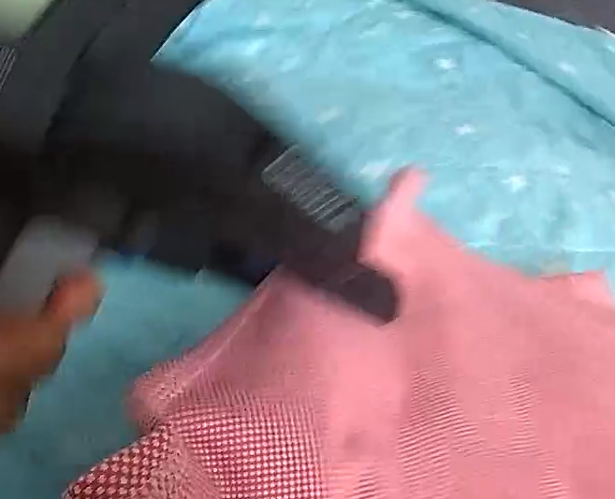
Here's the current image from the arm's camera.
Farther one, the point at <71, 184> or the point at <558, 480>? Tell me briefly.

The point at <558, 480>.

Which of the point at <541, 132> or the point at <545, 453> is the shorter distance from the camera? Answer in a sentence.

The point at <545, 453> is nearer.

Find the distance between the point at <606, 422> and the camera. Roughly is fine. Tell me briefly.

Roughly 173 mm.

